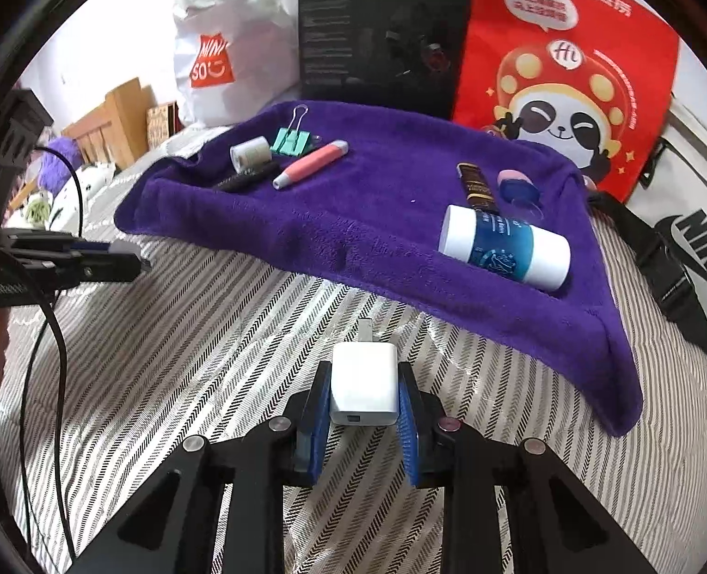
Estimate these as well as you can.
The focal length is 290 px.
Operator: Depth estimate for the point at column 387, row 236, please. Answer in centimetres.
Robot: 12.7 centimetres from the camera.
Operator: Of the point at column 280, row 256 and the point at column 538, row 396, which one is farther from the camera?
Robot: The point at column 280, row 256 is farther.
Operator: How far does the camera sit from the point at column 368, row 212 (centimetres)?
Robot: It's 19.2 centimetres away.
Operator: Please report the distance between the lens and the point at column 496, row 115. Answer in centimetres.
Robot: Approximately 22.8 centimetres.
Operator: How far is the point at column 538, row 396 away from the point at column 589, row 408 (centimetres)?
Robot: I get 3.7 centimetres.
Operator: How far do you reckon the point at column 280, row 256 is from the point at column 368, row 212 (centimetres)?
Robot: Straight line: 7.1 centimetres.
Operator: If I drew a straight line from the point at column 496, row 115 to the point at column 376, row 375, how long would it be (centimetres)?
Robot: Best guess: 28.2 centimetres.
